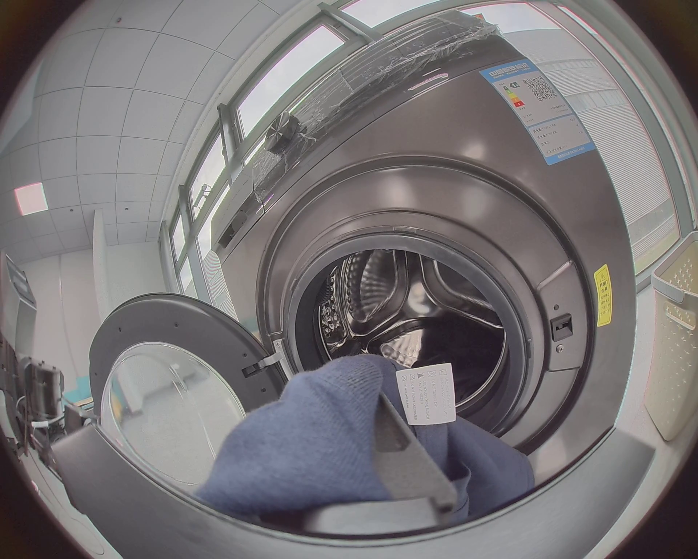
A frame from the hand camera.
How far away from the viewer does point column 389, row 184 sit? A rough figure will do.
Somewhere near 17 cm.

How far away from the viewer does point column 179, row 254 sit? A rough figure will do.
Somewhere near 232 cm.

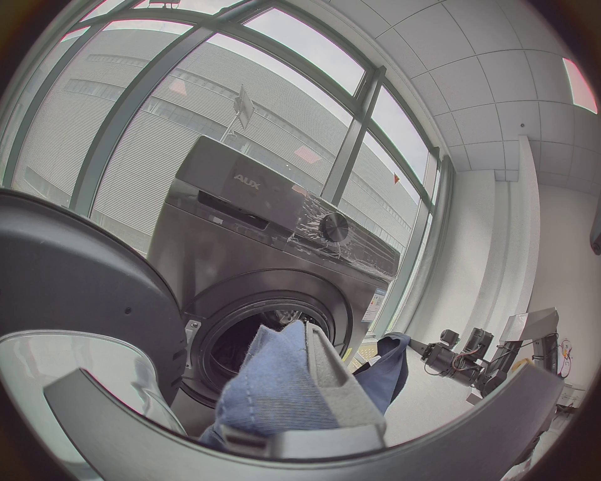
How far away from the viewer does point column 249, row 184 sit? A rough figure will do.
Somewhere near 24 cm.

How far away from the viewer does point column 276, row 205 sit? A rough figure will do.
Somewhere near 27 cm.

